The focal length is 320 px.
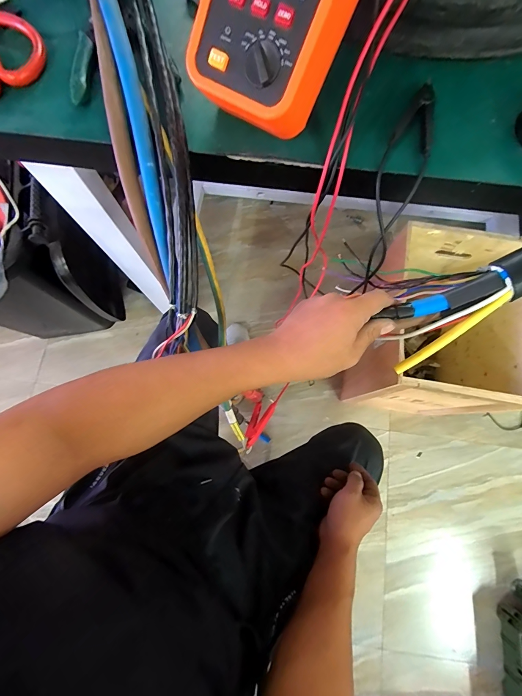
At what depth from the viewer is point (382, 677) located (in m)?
0.901

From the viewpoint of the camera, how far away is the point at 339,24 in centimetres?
24.2

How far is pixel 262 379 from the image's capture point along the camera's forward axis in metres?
0.286

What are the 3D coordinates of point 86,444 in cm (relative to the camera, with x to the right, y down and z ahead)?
(-14.4, 8.0, 26.2)

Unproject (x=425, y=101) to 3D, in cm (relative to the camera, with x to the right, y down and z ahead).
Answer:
(15.6, -23.3, 29.8)

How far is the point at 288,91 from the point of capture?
240 millimetres

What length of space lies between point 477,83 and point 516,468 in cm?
116.0

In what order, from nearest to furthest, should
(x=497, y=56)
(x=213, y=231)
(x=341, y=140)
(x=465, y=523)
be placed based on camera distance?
(x=341, y=140)
(x=497, y=56)
(x=465, y=523)
(x=213, y=231)

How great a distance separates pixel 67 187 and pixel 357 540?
27.09 inches

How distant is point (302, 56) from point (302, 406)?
95.9 centimetres

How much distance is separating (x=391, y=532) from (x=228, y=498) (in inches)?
31.44

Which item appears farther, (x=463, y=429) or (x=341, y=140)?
(x=463, y=429)

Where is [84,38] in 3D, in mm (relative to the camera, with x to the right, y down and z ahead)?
(-183, -321, 327)

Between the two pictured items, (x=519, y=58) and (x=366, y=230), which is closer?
(x=519, y=58)

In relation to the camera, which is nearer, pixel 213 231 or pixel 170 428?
pixel 170 428

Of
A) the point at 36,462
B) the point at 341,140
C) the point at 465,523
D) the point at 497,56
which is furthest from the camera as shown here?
the point at 465,523

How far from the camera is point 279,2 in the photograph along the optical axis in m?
0.224

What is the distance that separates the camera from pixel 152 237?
32.2 cm

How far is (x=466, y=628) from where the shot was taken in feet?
3.067

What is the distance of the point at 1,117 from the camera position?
314 millimetres

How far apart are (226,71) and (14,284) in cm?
86.8

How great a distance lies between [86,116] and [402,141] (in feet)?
1.001

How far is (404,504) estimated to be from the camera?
3.294ft
